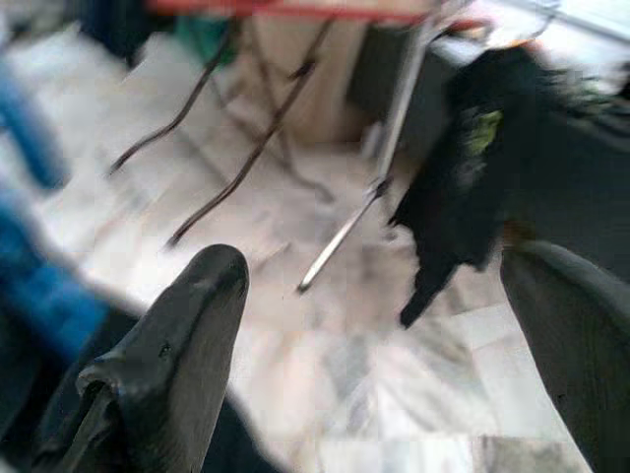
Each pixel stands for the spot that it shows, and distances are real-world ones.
The distance from the point at 343,358 to the point at 474,358 is 0.398 meters.
The distance from the point at 329,445 to the point at 325,316 is 0.331 meters.
The distance from the point at 298,299 to the point at 234,261 is 1.036 meters.
